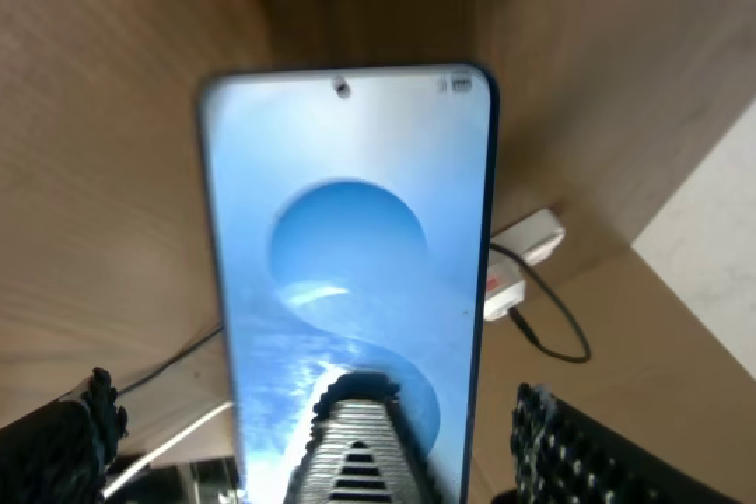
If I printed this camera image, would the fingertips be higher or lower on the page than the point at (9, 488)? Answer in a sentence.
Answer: The fingertips are higher in the camera image.
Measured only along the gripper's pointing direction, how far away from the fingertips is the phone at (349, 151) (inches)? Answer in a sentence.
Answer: Along where the gripper points, the separation between its tips and the phone is 1.8 inches.
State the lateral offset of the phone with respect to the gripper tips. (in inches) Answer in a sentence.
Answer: Relative to the jaws, the side-to-side position of the phone is 0.3 inches right.
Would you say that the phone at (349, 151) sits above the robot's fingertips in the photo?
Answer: Yes.
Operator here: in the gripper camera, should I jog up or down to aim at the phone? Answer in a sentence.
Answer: From the wrist cam's viewpoint, getting the tool on the phone means going up.
